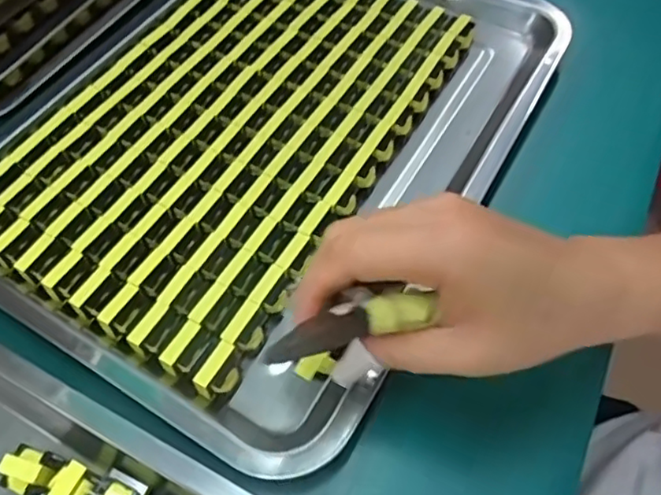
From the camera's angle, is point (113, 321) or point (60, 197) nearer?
point (113, 321)

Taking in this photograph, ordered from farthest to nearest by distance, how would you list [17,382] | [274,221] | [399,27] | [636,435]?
[399,27] → [636,435] → [274,221] → [17,382]

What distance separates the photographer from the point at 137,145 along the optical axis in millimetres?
381

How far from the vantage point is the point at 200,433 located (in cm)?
28.8

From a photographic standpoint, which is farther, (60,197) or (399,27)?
(399,27)

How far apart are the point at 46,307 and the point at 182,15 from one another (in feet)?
0.802

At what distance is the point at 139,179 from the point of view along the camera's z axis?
0.368 m

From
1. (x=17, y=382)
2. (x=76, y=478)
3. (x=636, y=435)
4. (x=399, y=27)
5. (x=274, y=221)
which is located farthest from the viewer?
(x=399, y=27)

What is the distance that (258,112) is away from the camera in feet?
1.298

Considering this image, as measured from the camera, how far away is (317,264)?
24.7 centimetres

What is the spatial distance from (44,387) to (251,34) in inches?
10.93

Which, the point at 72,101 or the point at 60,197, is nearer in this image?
the point at 60,197

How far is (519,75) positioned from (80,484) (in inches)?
15.56

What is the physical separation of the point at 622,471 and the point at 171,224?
0.300m

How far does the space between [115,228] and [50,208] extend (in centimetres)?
4.4

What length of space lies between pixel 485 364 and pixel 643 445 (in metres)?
0.198

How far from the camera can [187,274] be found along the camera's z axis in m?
0.327

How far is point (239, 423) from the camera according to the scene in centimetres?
30.3

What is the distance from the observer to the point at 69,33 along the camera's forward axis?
45.6cm

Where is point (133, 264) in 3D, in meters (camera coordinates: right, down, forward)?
(-0.109, 0.009, 0.337)

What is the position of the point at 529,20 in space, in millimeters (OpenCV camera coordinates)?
(151, -172, 457)

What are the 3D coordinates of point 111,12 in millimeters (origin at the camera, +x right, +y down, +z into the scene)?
(-176, -189, 475)

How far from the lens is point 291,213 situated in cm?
35.1
